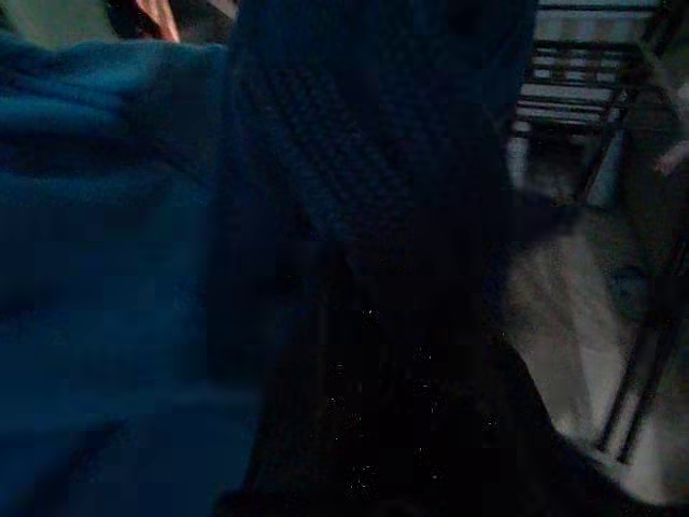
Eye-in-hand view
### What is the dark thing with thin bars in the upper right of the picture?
A dark metal rack or frame

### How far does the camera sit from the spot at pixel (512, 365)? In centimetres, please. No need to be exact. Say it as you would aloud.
Seven centimetres.

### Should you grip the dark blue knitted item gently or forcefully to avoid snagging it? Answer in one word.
Gently

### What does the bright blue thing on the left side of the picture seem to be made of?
It seems to be made of soft fabric.

